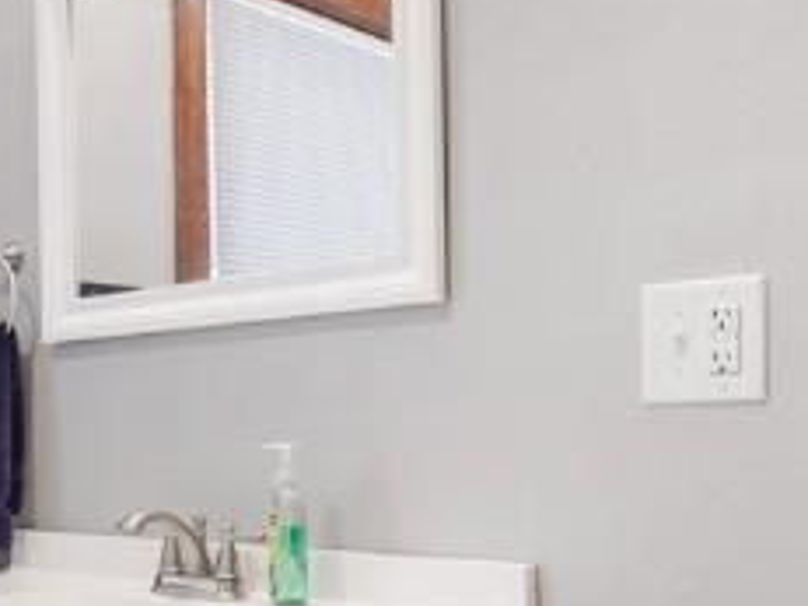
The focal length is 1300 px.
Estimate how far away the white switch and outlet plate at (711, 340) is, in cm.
123.8
